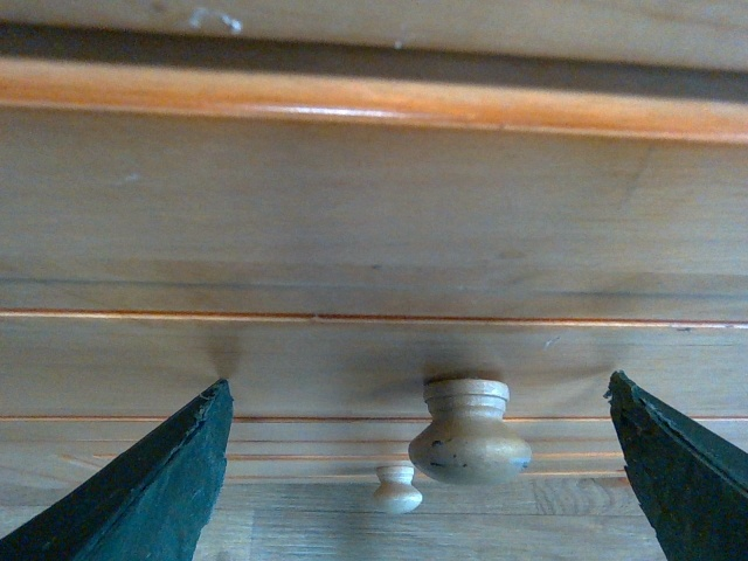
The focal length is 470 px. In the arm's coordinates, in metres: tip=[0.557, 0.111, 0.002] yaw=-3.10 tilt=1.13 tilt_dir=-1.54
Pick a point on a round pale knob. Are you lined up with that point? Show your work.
Round pale knob: at (395, 497)
Where the gripper would land, going straight down: (411, 390)
Offset right in the picture ≈ 0.008 m (measured in the arm's xy plane; from this camera angle, the point appears left of the landing spot)
Offset up in the picture ≈ 0.005 m (measured in the arm's xy plane; from this camera angle, the point appears below the landing spot)
Picture right, in the arm's axes = (cos(yaw), sin(yaw)) = (cos(-3.10), sin(-3.10)) = (-0.999, -0.042)
Picture up, in the arm's axes = (-sin(yaw), cos(yaw)) = (0.042, -0.999)
Move = offset right * picture right + offset up * picture up = 0.008 * (-0.999, -0.042) + 0.005 * (0.042, -0.999) = (-0.008, -0.005) m
Target = tip + move = (0.557, 0.111) + (-0.008, -0.005) = (0.549, 0.106) m
Distance to move = sqrt((-0.008)^2 + (-0.005)^2) = 0.009 m
Lined up (within 0.02 m)? 0.009 < 0.02, so yes
